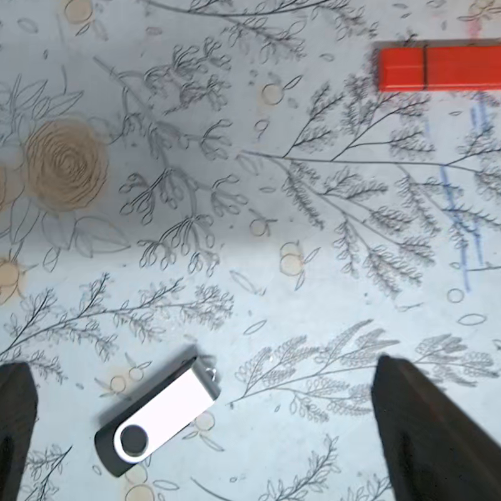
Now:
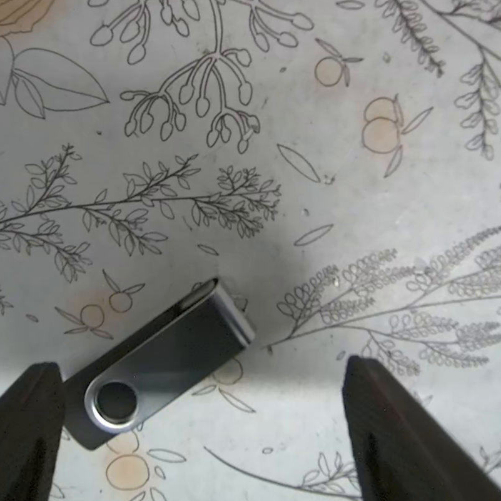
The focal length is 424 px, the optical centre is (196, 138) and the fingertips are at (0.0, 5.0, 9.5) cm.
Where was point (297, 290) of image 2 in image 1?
[247, 364]
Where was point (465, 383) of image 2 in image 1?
[358, 427]
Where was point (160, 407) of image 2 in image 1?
[161, 444]
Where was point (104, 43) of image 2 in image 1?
[128, 213]
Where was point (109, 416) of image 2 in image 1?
[129, 451]
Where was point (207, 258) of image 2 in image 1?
[190, 343]
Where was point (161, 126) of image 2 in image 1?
[161, 260]
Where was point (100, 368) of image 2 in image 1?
[123, 418]
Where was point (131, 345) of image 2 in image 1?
[144, 401]
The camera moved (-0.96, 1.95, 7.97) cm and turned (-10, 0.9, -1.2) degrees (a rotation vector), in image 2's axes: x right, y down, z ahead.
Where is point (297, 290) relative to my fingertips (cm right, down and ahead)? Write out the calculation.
Match in image 1: (247, 364)
Lens distortion: small
Corrected for the turn = (247, 364) rotated by (10, -0.9, 1.2) degrees = (233, 277)
Shift in x = 233 − 297 = -64 px
Pixels from centre = 233 − 196 = 37 px
Depth = (focal length × move right − pixels from centre × move ahead) ÷ shift = (424 × (-0.96) − 37 × 7.97) ÷ (-64) = (-407.04 − 294.89) ÷ (-64) = -701.93 ÷ (-64) = 11.0 cm
Right of the camera ≈ 2.6 cm
Down from the camera ≈ 3.7 cm
Offset = (right, down, depth) − fingertips = (2.6, 3.7, 11.0) − (0.0, 5.0, 9.5) = (2.6, -1.3, 1.5) cm
Between the fingers? no
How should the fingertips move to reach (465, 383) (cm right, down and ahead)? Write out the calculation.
Match in image 1: (358, 427)
Lens distortion: small
Corrected for the turn = (358, 427) rotated by (10, -0.9, 1.2) degrees = (331, 331)
Shift in x = 331 − 465 = -134 px
Pixels from centre = 331 − 196 = 135 px
Depth = (focal length × move right − pixels from centre × move ahead) ÷ shift = (424 × (-0.96) − 135 × 7.97) ÷ (-134) = (-407.04 − 1075.95) ÷ (-134) = -1482.99 ÷ (-134) = 11.1 cm
Right of the camera ≈ 7.1 cm
Down from the camera ≈ 6.0 cm
Offset = (right, down, depth) − fingertips = (7.1, 6.0, 11.1) − (0.0, 5.0, 9.5) = (7.1, 1.0, 1.6) cm
Between the fingers? no
